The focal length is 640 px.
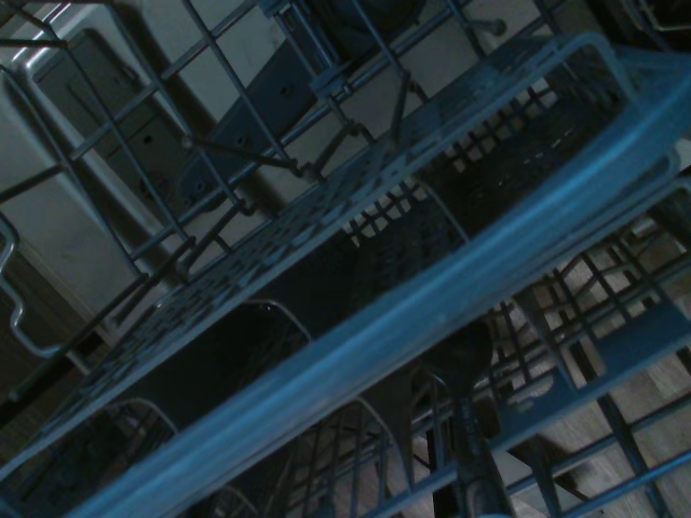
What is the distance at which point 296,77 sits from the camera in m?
0.321

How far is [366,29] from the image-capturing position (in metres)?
0.291

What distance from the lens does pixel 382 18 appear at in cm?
28.6

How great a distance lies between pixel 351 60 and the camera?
29.2cm

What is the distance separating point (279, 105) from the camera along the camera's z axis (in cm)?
32.6

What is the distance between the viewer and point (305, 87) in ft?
1.059

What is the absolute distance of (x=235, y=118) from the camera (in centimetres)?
33.2

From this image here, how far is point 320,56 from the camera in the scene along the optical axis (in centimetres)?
30.1
